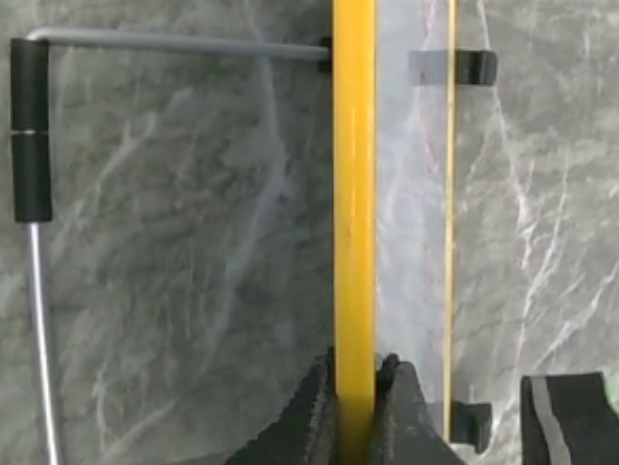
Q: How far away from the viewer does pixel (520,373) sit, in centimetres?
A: approximately 38.2 cm
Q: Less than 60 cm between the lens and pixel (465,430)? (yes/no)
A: yes
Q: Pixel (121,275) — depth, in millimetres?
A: approximately 280 mm
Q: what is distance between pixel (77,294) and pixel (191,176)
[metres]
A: approximately 0.054 m
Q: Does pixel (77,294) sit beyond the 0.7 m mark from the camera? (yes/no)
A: no
